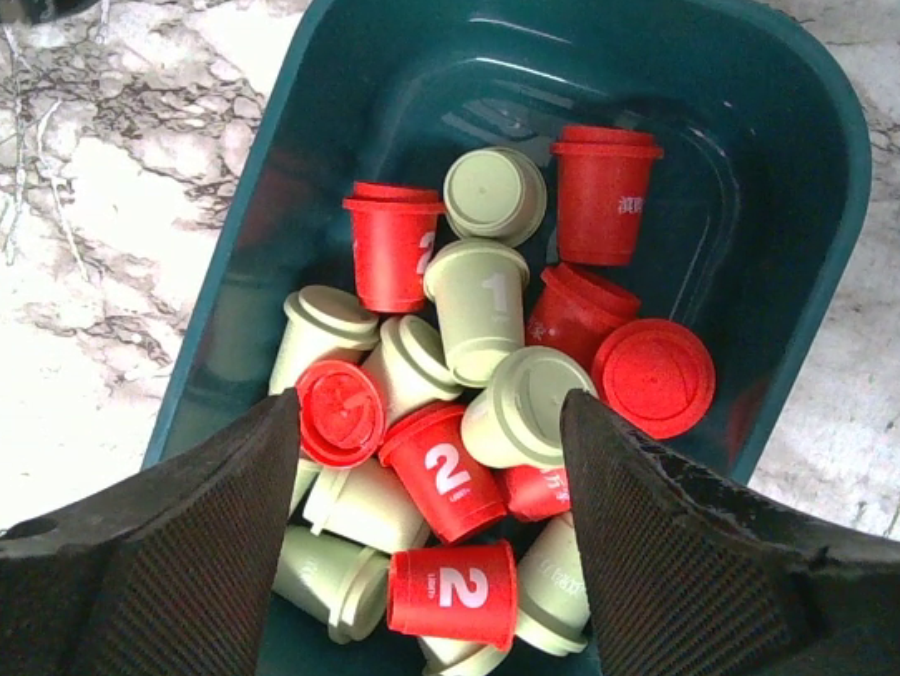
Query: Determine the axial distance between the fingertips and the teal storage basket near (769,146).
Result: The forward distance from the fingertips along the tool axis to the teal storage basket near (769,146) is 0.093 m.
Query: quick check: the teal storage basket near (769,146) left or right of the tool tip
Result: From the hand's current position, the teal storage basket near (769,146) is to the right.
